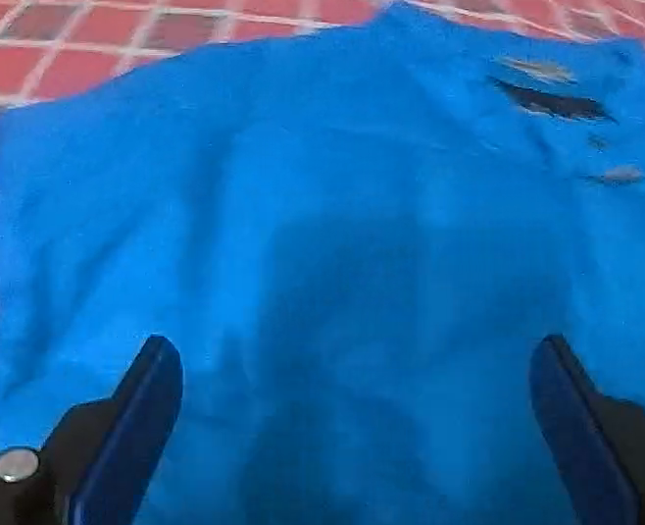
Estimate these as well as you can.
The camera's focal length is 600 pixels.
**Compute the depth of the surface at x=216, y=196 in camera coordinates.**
Approximately 21 centimeters

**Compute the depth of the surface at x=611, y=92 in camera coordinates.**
Approximately 32 centimeters

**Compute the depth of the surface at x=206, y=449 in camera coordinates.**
Approximately 16 centimeters

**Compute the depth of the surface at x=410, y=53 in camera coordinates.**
Approximately 29 centimeters

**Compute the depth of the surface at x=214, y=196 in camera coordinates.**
Approximately 21 centimeters

